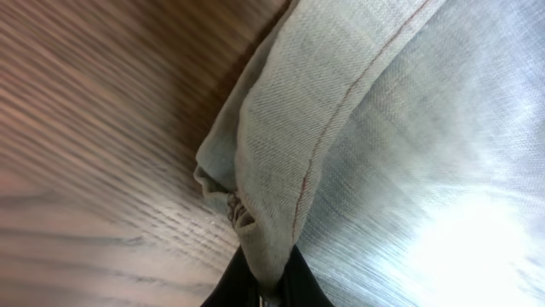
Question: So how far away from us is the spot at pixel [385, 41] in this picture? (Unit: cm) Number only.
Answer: 8.3

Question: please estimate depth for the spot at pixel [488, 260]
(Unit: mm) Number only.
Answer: 120

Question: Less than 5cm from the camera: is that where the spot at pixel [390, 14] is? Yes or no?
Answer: No.

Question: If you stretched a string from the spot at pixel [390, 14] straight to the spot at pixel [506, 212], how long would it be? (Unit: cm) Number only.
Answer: 9.5

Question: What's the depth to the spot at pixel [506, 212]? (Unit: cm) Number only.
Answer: 11.3

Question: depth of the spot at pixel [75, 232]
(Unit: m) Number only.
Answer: 0.099

